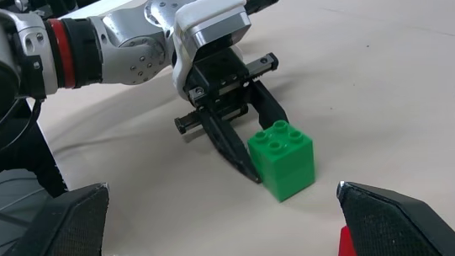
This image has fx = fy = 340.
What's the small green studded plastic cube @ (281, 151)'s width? Approximately 3.9 cm.
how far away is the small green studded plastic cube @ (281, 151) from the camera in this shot 20.3 cm.
